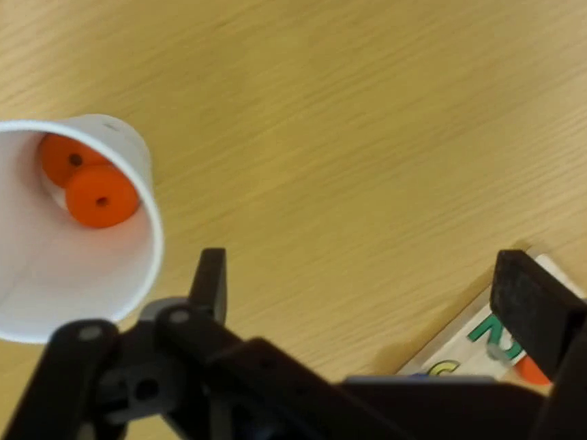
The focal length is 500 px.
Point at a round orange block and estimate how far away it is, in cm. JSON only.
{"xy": [103, 200], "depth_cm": 28.2}
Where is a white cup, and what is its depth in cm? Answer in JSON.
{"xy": [24, 272], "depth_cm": 22.0}
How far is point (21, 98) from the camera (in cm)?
26.8
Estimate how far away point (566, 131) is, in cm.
30.7
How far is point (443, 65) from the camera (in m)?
0.29
